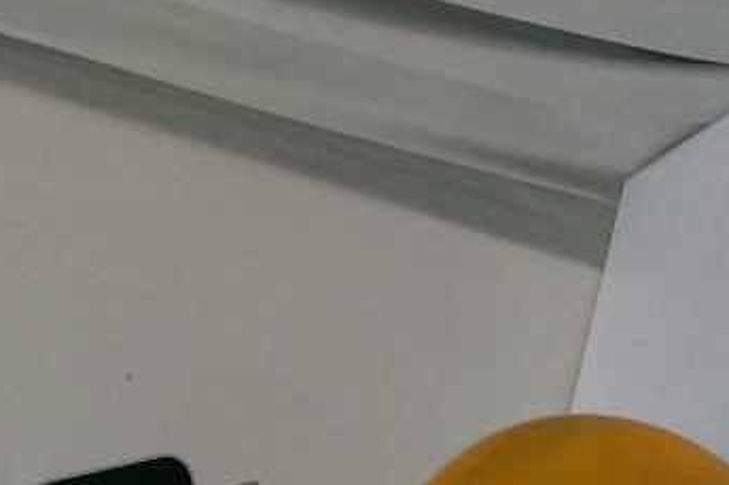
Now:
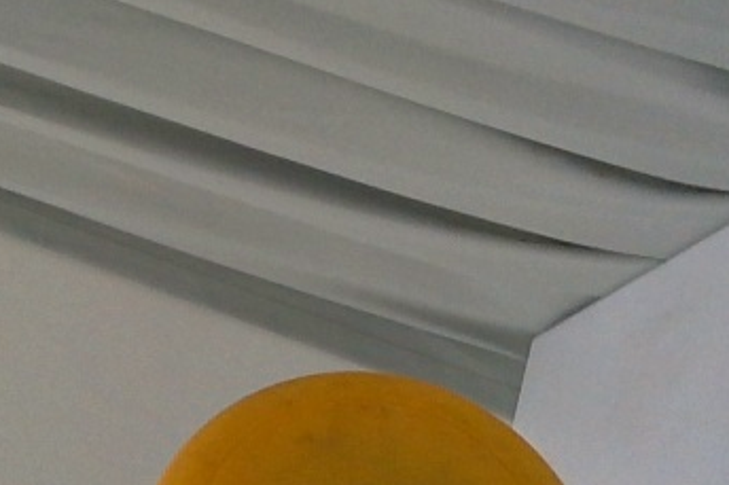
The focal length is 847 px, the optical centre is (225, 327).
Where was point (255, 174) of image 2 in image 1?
[315, 1]
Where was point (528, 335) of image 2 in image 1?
[622, 175]
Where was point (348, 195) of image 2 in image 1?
[421, 18]
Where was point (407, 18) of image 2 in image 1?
out of view
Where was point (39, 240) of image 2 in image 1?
[85, 100]
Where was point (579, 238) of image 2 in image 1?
[690, 49]
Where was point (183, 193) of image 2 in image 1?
[236, 33]
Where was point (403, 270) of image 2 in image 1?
[483, 106]
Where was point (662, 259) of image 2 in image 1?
out of view
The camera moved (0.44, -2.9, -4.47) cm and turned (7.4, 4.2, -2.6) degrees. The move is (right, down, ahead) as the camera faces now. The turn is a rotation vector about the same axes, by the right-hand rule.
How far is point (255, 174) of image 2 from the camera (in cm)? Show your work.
Match in image 1: (315, 1)
Lens distortion: small
Corrected for the turn = (315, 1) rotated by (-7.4, -4.2, 2.6) degrees = (262, 125)
Disparity in y = 125 - 174 = -49 px
Pixels from centre = 125 - 327 = -202 px
Depth = (focal length * move down - pixels from centre * move ahead) / disparity = (847 * (-2.9) - (-202) * (-4.47)) / (-49) = (-2456.3 - 902.94) / (-49) = -3359.24 / (-49) = 68.6 cm
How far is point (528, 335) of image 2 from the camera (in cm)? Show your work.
Match in image 1: (622, 175)
Lens distortion: small
Corrected for the turn = (622, 175) rotated by (-7.4, -4.2, 2.6) degrees = (548, 305)
Disparity in y = 305 - 335 = -30 px
Pixels from centre = 305 - 327 = -22 px
Depth = (focal length * move down - pixels from centre * move ahead) / disparity = (847 * (-2.9) - (-22) * (-4.47)) / (-30) = (-2456.3 - 98.34) / (-30) = -2554.64 / (-30) = 85.2 cm
